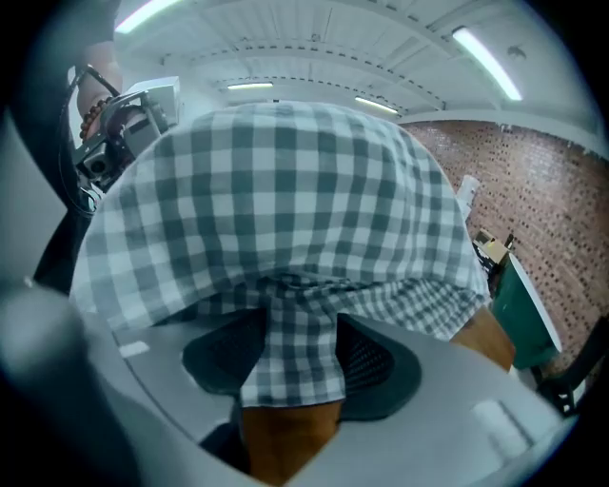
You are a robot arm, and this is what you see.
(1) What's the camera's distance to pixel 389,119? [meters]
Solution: It's 3.396 meters away.
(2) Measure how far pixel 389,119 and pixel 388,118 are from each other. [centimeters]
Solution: approx 4.4 centimeters
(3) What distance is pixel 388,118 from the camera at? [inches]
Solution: I'd say 133.2 inches.
